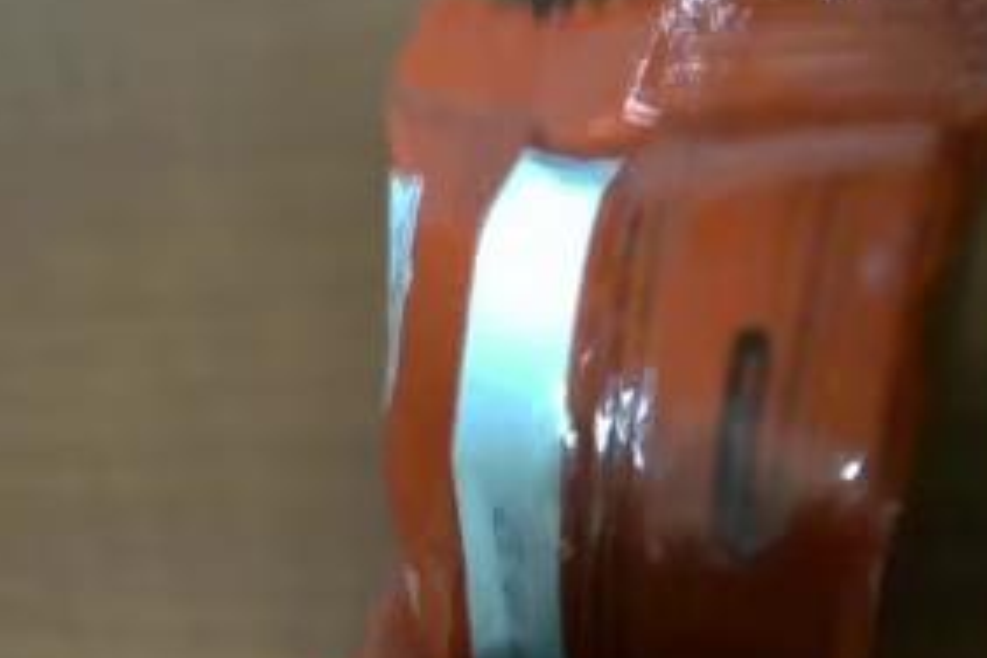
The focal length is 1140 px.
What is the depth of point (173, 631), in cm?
12.0
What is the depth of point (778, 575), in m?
0.088
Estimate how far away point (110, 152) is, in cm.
13.2
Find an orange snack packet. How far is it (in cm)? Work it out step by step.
Pixel: (698, 152)
Opposite edges: (388, 416), (902, 483)
Size in the image = sqrt((902 - 388)**2 + (483 - 416)**2) = 518 px
True size ~ 4.3 cm
Depth = focal length * true size / size in the image = 1140 * 4.3 / 518 = 9.5 cm
